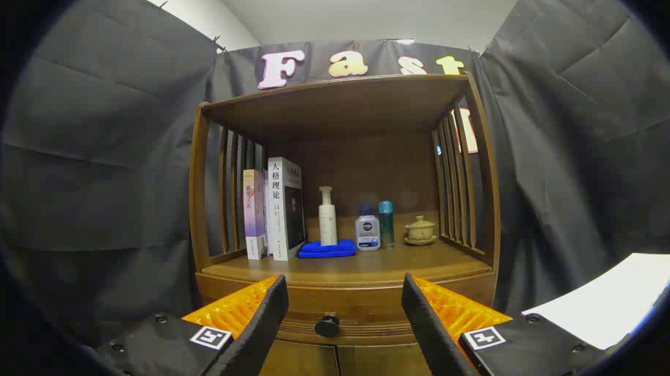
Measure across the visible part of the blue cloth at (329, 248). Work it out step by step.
Physical size: about 13.0 cm
Edge pixels: (300, 251), (354, 247)
Size in the image = sqrt((354 - 300)^2 + (251 - 247)^2) = 54 px
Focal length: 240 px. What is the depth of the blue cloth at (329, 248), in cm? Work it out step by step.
Depth = focal length * physical size / size in the image = 240 * 13.0 / 54 = 57.8 cm
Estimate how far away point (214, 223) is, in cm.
92.6
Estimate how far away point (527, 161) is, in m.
1.023
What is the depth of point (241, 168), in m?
0.584
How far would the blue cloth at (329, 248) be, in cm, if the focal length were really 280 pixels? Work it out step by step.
Depth = focal length * physical size / size in the image = 280 * 13.0 / 54 = 67.4 cm
